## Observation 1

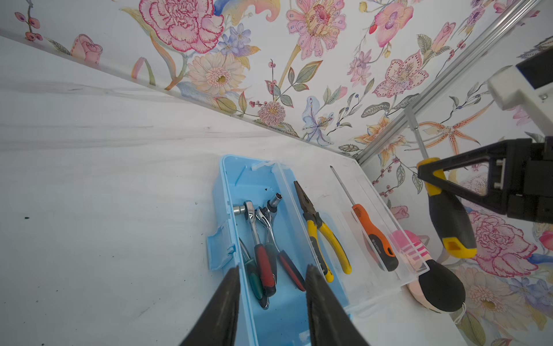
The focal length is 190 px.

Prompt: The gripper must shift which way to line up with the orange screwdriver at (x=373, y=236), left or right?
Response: Right.

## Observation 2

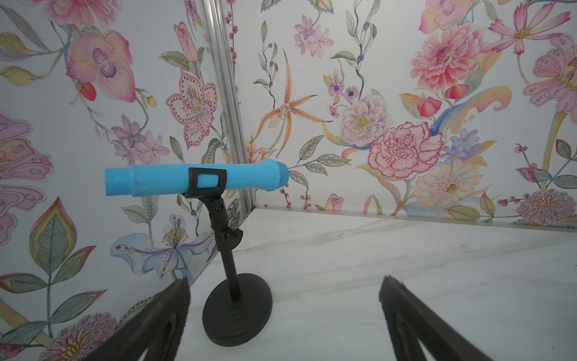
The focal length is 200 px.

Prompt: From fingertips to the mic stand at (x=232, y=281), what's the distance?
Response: 25.7 cm.

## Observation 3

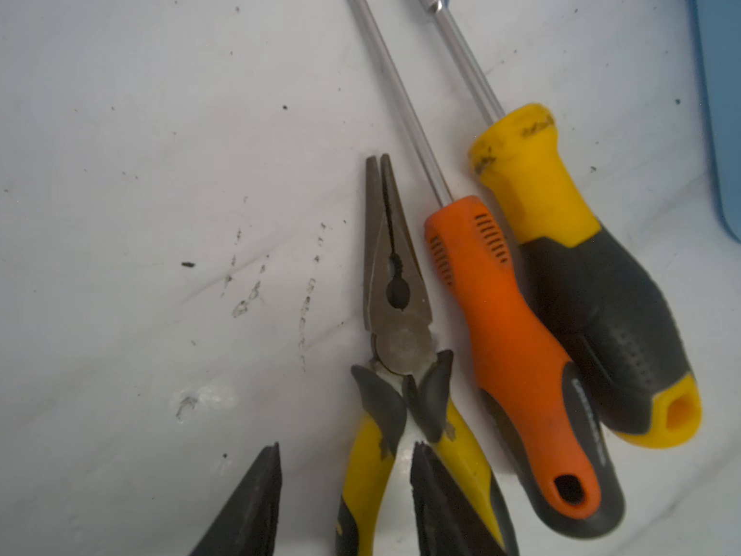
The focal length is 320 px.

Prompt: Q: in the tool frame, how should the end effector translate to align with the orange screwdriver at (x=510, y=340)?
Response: 5.0 cm to the right, then 3.0 cm up.

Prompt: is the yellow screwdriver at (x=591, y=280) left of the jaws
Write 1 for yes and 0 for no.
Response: 0

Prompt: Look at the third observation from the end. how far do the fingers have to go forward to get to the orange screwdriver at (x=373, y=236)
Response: 15.6 cm.

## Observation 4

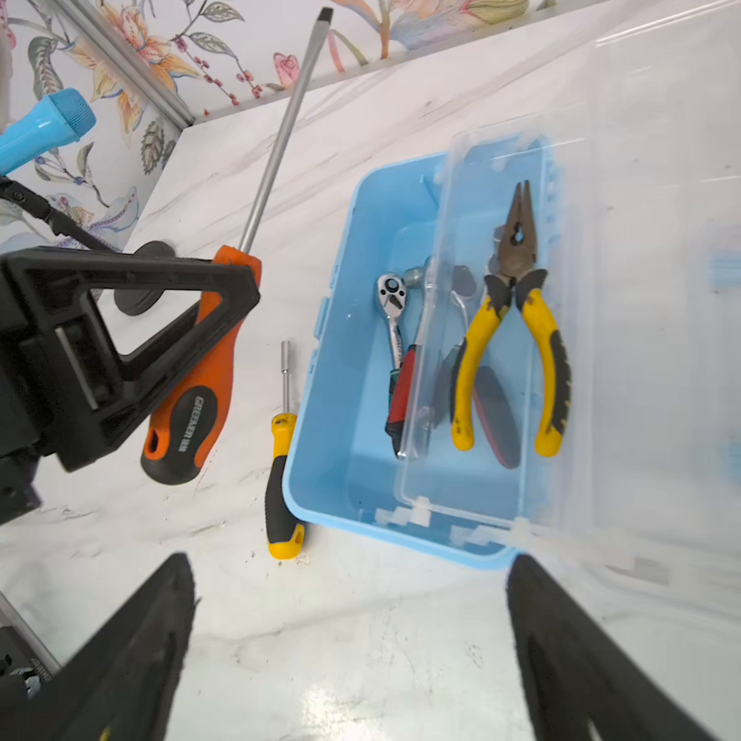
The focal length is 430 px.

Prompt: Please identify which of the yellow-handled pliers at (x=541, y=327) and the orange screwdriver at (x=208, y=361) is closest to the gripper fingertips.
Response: The orange screwdriver.

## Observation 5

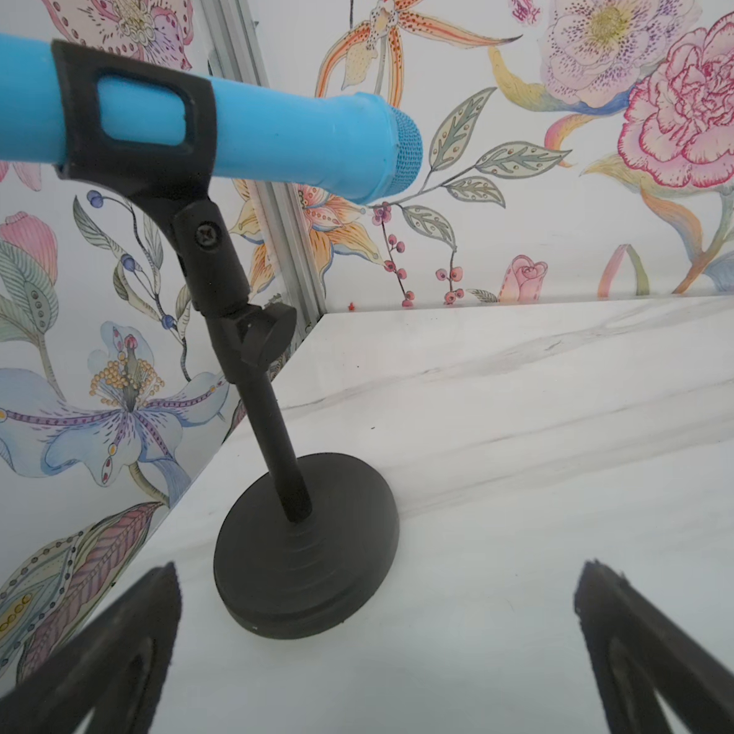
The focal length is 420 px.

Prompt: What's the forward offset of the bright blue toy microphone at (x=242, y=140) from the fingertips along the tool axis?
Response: 11.9 cm.

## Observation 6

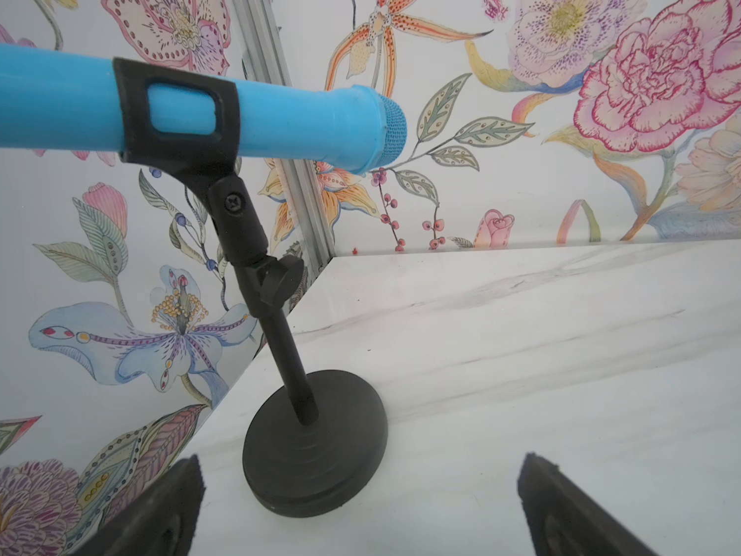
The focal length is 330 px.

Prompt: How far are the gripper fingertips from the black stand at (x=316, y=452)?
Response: 15.4 cm.

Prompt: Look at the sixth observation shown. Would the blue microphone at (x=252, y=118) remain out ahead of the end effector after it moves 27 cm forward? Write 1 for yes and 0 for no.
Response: 0

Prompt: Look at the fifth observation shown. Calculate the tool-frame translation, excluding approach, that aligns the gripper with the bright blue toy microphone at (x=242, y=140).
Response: 5.1 cm to the left, then 8.5 cm up.

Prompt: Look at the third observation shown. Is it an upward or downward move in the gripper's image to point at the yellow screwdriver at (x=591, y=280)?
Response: Up.

